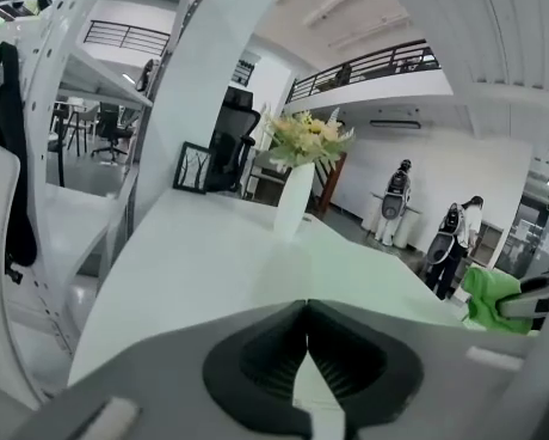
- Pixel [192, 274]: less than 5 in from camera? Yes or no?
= No.
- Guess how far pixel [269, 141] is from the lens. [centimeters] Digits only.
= 262.9
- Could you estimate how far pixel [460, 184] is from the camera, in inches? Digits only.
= 82.0
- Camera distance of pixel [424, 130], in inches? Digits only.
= 101.5
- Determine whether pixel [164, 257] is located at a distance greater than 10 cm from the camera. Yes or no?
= Yes.
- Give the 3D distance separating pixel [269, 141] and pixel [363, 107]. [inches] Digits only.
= 91.4
